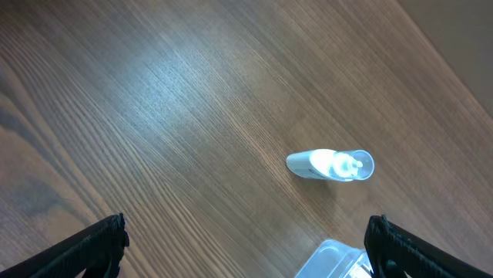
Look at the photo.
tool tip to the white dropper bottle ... 20.5 centimeters
